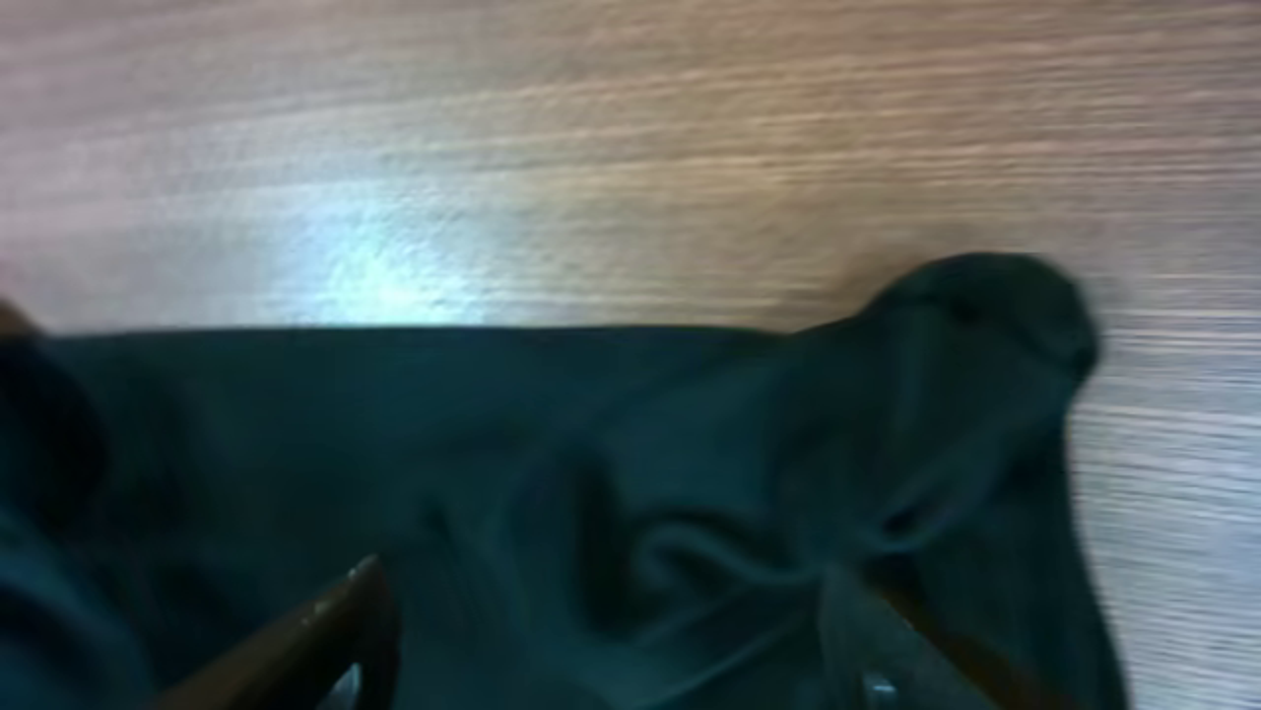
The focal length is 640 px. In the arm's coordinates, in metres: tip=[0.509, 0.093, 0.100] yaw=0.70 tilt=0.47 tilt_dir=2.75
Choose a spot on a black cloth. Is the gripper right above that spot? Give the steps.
Black cloth: pixel (651, 501)
Where the gripper would land: (704, 463)
Gap right in the picture ≈ -0.017 m
Gap up in the picture ≈ -0.013 m
Picture right, in the arm's axes = (cos(yaw), sin(yaw)) = (cos(0.70), sin(0.70)) = (0.765, 0.644)
Picture up, in the arm's axes = (-sin(yaw), cos(yaw)) = (-0.644, 0.765)
Move = gap right × picture right + gap up × picture up = -0.017 × (0.765, 0.644) + (-0.013) × (-0.644, 0.765) = (-0.005, -0.021) m
New position = tip + move = (0.509, 0.093) + (-0.005, -0.021) = (0.504, 0.072) m
Distance to move = √((-0.005)² + (-0.021)²) = 0.022 m
Lined up (within 0.02 m)? 0.022 ≥ 0.02, so no
